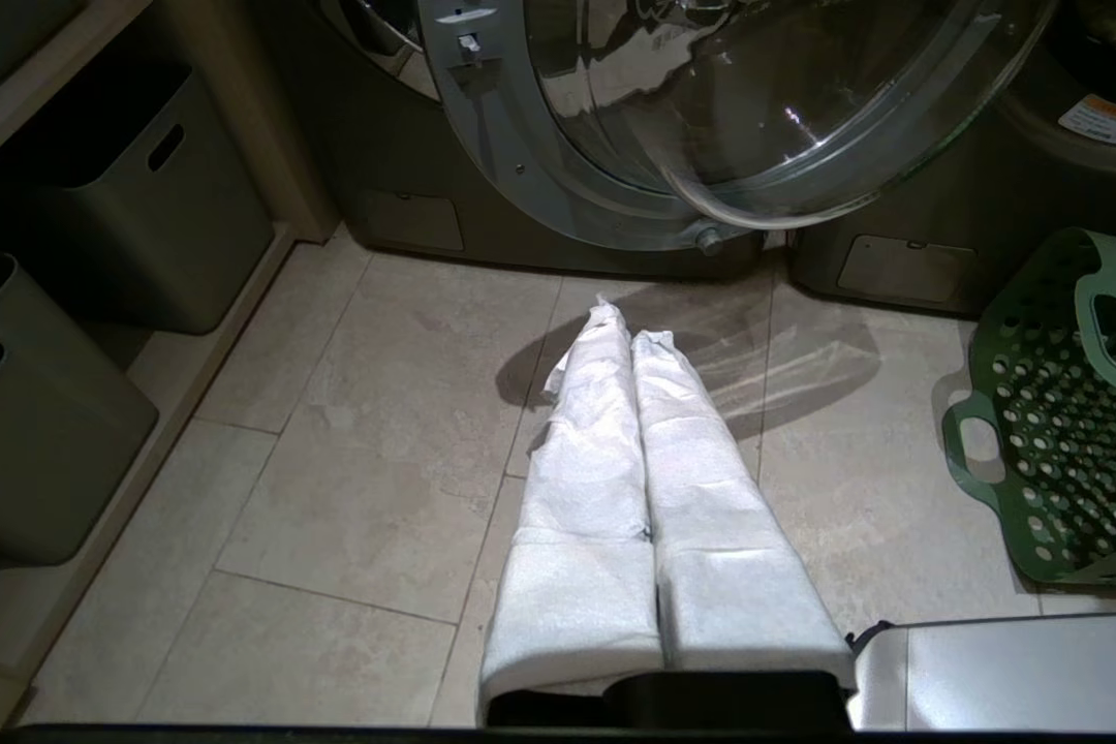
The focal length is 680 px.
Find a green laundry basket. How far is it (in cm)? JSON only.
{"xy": [1101, 337], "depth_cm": 68.7}
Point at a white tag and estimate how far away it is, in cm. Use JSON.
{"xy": [1101, 120], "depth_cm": 77.9}
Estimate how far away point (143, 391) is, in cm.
103.8
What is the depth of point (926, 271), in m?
1.00
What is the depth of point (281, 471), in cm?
101.2
